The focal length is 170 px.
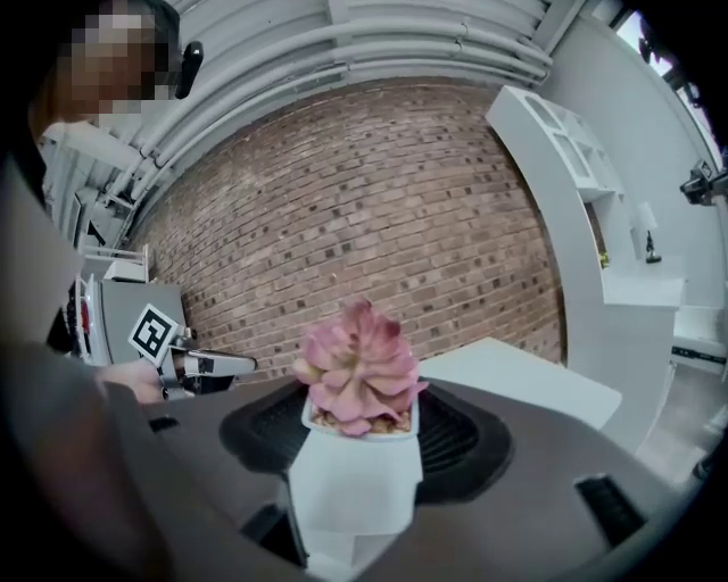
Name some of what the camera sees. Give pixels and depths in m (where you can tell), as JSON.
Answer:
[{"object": "pink succulent flower", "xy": [355, 362], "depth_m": 0.078}, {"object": "small white pot", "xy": [350, 483]}]

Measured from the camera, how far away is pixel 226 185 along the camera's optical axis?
782 mm

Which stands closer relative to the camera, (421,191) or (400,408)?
(400,408)

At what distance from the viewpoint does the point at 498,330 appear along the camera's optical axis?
697 millimetres

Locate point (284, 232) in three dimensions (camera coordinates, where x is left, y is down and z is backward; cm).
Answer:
(39.5, -28.4, -75.5)

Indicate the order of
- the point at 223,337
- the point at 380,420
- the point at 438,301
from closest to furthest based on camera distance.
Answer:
the point at 380,420
the point at 438,301
the point at 223,337

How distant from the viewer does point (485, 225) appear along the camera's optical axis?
70.2cm

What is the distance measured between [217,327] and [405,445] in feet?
3.471

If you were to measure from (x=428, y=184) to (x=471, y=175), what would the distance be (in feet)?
0.854

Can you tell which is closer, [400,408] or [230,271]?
[400,408]

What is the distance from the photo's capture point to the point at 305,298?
0.749 metres

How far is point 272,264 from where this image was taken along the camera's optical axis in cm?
75.9

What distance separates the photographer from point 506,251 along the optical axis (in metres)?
0.695

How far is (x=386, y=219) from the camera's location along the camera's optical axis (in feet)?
2.388

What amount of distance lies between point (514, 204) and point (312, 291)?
3.729 ft

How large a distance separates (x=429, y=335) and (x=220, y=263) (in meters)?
1.152

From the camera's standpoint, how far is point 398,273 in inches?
28.55

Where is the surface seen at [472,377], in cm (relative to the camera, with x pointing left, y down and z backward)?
(-34.4, 28.3, -47.5)
